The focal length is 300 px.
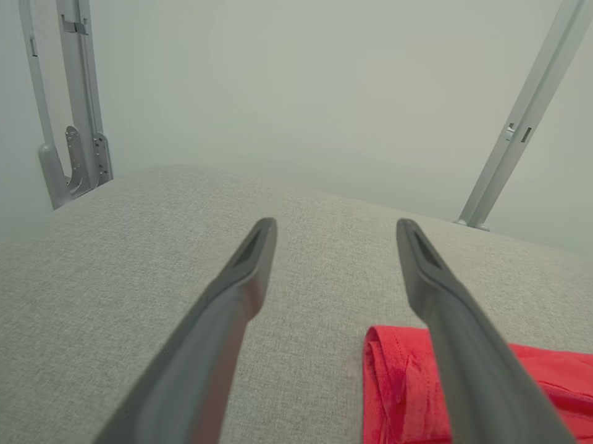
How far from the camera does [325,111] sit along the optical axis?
2.264ft

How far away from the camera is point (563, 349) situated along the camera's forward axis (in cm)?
24.8

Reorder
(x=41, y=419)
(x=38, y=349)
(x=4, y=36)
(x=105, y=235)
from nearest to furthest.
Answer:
1. (x=41, y=419)
2. (x=38, y=349)
3. (x=105, y=235)
4. (x=4, y=36)

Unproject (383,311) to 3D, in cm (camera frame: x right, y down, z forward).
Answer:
(7.8, 8.0, 26.5)

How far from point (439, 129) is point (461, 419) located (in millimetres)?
713

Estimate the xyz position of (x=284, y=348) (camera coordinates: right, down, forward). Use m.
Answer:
(-0.008, 0.093, 0.226)

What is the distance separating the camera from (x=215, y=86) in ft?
2.347

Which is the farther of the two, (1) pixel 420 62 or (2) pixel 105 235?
(1) pixel 420 62

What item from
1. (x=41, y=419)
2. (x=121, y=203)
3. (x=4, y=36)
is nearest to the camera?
(x=41, y=419)

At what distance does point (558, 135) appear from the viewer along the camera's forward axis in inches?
23.90

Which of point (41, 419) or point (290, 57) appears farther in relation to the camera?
point (290, 57)

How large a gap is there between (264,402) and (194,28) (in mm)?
741

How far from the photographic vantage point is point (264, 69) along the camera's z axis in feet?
2.209

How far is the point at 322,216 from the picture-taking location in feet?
1.286

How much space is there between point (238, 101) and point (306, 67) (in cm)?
18.3

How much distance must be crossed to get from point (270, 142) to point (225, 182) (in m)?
0.344

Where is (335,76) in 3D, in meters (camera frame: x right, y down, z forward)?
(0.089, -0.323, 0.649)

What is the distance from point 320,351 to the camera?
227 mm

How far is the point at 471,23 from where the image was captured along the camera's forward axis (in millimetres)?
544

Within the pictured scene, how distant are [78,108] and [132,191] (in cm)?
57.5

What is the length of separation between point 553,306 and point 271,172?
64.1 centimetres

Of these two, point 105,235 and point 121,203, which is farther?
point 121,203

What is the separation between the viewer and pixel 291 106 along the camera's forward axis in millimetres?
701
